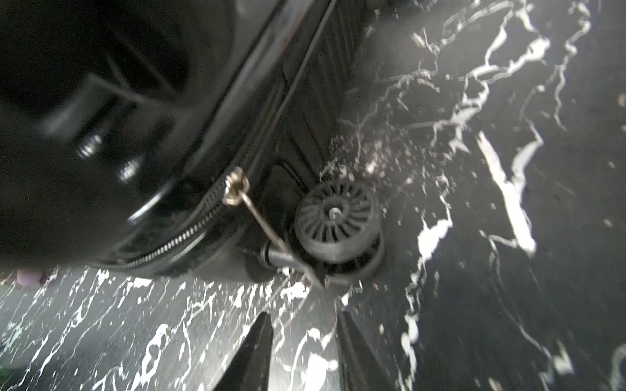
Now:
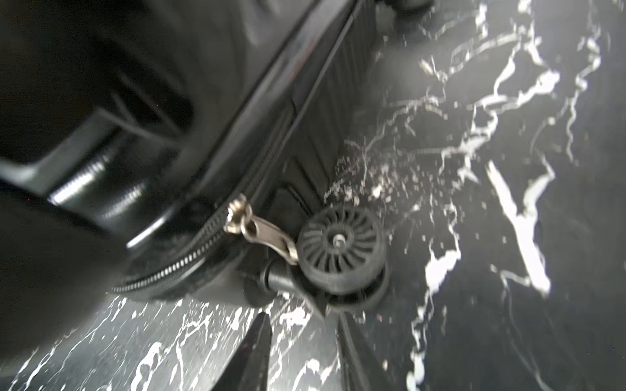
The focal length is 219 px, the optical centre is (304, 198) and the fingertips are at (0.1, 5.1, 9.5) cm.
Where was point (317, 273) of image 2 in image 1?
[315, 244]
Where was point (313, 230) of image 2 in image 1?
[310, 205]
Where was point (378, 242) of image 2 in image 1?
[372, 212]
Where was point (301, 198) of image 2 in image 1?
[296, 175]
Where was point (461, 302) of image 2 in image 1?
[451, 266]
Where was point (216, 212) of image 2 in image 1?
[213, 185]
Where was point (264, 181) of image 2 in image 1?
[259, 155]
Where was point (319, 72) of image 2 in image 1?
[308, 47]
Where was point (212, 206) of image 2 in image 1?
[206, 184]
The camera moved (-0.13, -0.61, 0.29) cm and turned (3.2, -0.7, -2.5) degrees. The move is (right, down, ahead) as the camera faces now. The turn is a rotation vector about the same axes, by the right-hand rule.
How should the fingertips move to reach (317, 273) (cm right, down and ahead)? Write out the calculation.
Same point in image 1: (315, 244)
Lens distortion: small, but non-square pixels can throw off triangulation
Depth ≈ 11.7 cm
Right of the camera ≈ 0.7 cm
Down from the camera ≈ 3.7 cm
From the fingertips = (right, down, depth) - fingertips = (0.7, 3.7, 11.7) - (0.1, 5.1, 9.5) = (0.6, -1.4, 2.2) cm
Between the fingers? no
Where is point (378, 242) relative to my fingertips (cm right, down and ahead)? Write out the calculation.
Same point in image 1: (372, 212)
Lens distortion: small, but non-square pixels can throw off triangulation
Depth ≈ 12.1 cm
Right of the camera = (x - centre x) × depth / focal length = (378 - 304) × 12.1 / 219 = 4.1 cm
Down from the camera = (y - centre y) × depth / focal length = (242 - 198) × 12.1 / 219 = 2.4 cm
From the fingertips = (right, down, depth) - fingertips = (4.1, 2.4, 12.1) - (0.1, 5.1, 9.5) = (4.0, -2.7, 2.6) cm
Between the fingers? no
